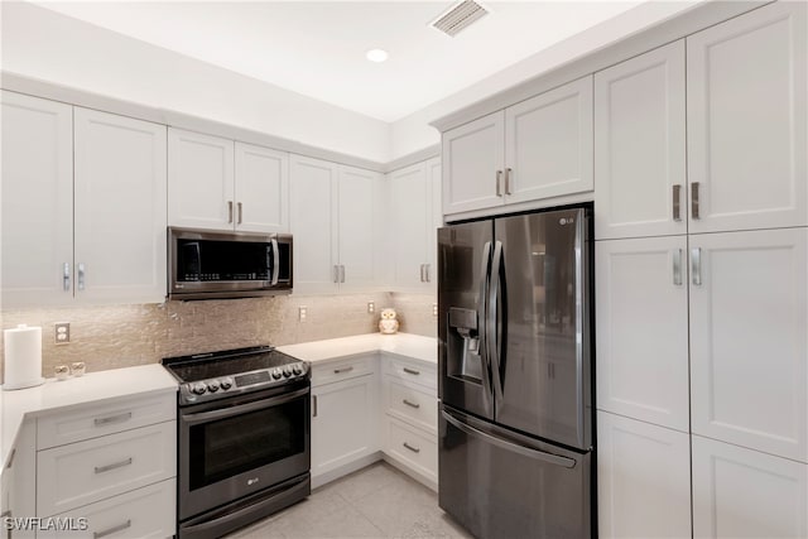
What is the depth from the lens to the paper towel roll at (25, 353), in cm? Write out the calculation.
Opposite edges: (23, 324), (23, 389)
Real span across the view ≈ 33.1 cm
Span in the image = 389 - 324 = 65 px
Focal length ≈ 390 px
Depth = focal length * real span / span in the image = 390 * 33.1 / 65 = 198.6 cm
